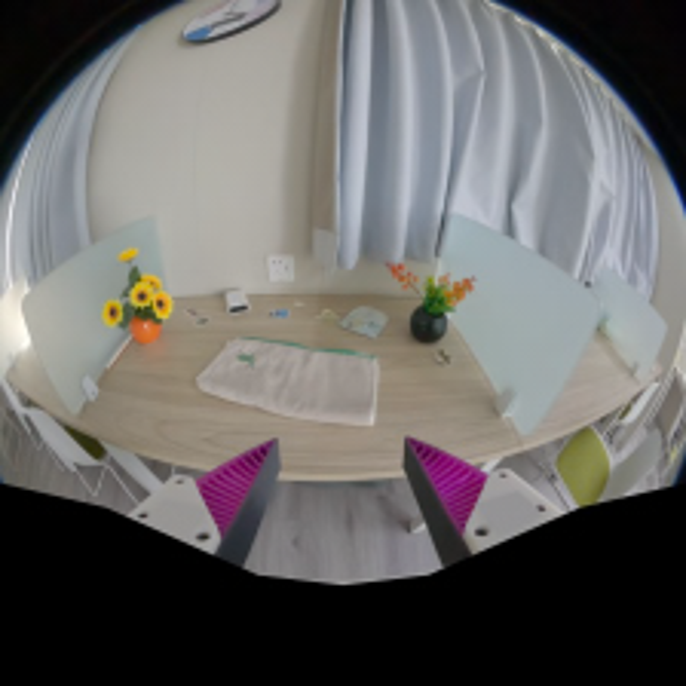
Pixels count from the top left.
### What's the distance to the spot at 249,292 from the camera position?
0.865 meters from the camera.

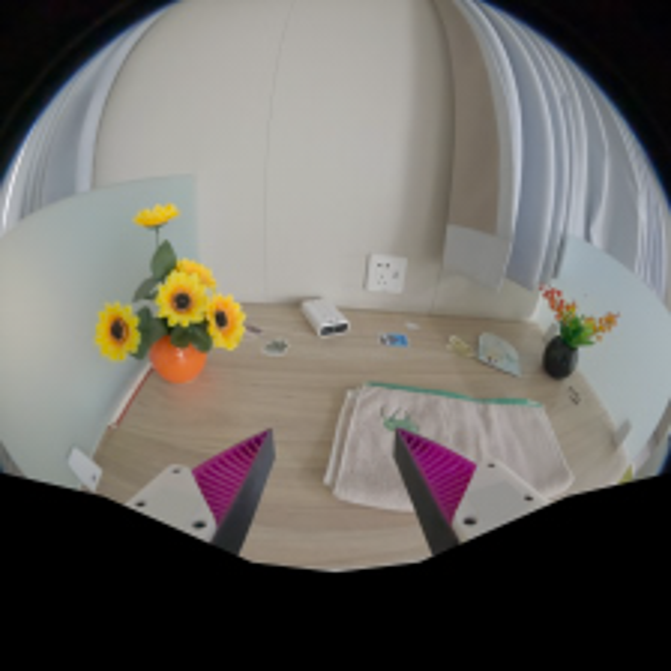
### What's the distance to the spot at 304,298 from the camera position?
0.615 meters from the camera.

